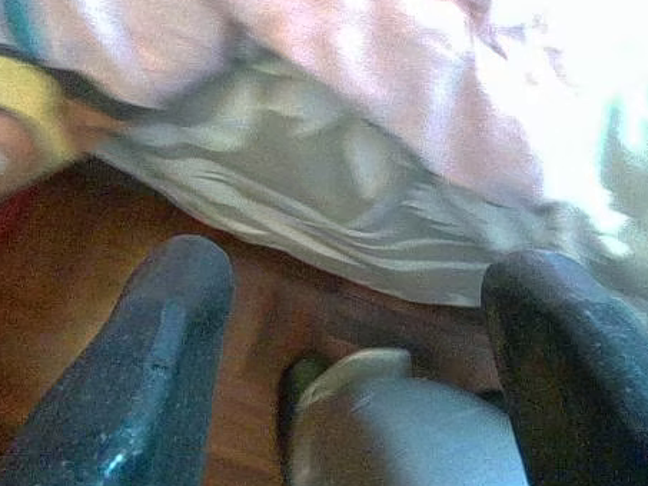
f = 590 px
measured depth of the surface at column 205, row 57 = 19.4 cm.
the surface at column 238, row 43 ↔ the surface at column 562, row 30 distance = 10.8 cm.
camera-to-surface at column 329, row 210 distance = 28.9 cm.
depth at the surface at column 335, row 246 = 33.5 cm.
the surface at column 248, row 385 camera range = 61.8 cm.
Euclidean the surface at column 248, row 385–the surface at column 329, row 210 = 38.0 cm.
depth margin the surface at column 374, row 165 over the surface at column 238, row 43 = 4.7 cm.
